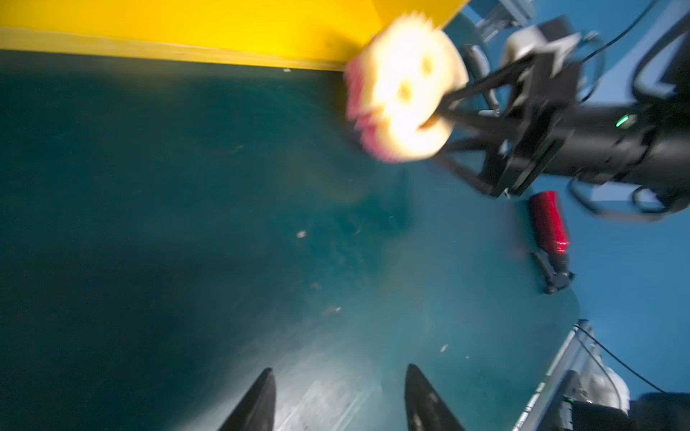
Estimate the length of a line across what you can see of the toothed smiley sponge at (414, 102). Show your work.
Physical size ≈ 9.9 cm
Endpoints: (368, 44), (445, 142)
Apparent size = √((445 - 368)² + (142 - 44)²) = 125 px
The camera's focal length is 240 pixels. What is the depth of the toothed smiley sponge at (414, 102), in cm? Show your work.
Depth = focal length · physical size / apparent size = 240 · 9.9 / 125 = 19.0 cm
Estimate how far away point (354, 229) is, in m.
0.22
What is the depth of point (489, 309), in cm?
32.3
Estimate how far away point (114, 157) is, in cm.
13.2
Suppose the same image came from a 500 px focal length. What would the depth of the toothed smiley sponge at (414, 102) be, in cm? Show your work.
Depth = focal length · physical size / apparent size = 500 · 9.9 / 125 = 39.6 cm
